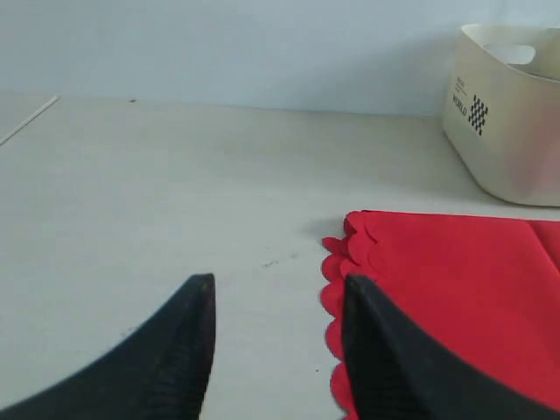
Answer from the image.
Measure how far the spot at pixel (290,280) and the bin located at (507,131) are from each other. Give it in millimetres. Answer in a sentence.

The distance is about 279 millimetres.

Measure how far the spot at pixel (255,213) and the spot at pixel (446,160) are from each other. Give it in millimetres. Answer in a sentence.

The distance is about 276 millimetres.

Measure how far the spot at pixel (528,191) and the spot at pixel (88,300) are from each other. Give it in millimetres. Answer in a sentence.

The distance is about 446 millimetres.

Measure how far the spot at pixel (465,401) and the spot at pixel (52,226) are from each other. Give it in millimetres. Answer in a sentence.

The distance is about 439 millimetres.

Is the bin located at (507,131) more than 1000 millimetres from where the picture was taken? (Y/N)

N

Estimate how far from the lens the spot at pixel (52,226) is. Give it in millimetres. Answer in a sentence.

Its depth is about 425 millimetres.

In terms of depth, which comes first from the camera: the spot at pixel (290,280) or the spot at pixel (528,191)? Answer in a sentence.

The spot at pixel (290,280) is the nearer one.

